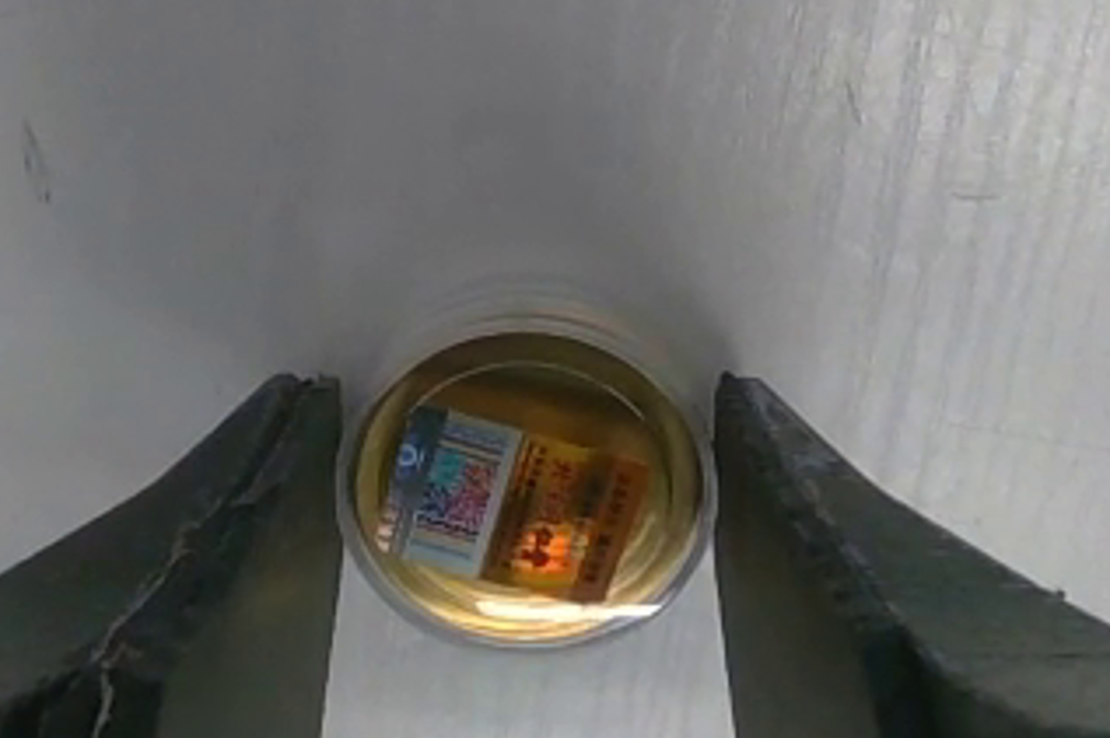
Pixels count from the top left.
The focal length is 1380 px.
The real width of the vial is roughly 3.6 centimeters.
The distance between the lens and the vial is 13.8 centimeters.
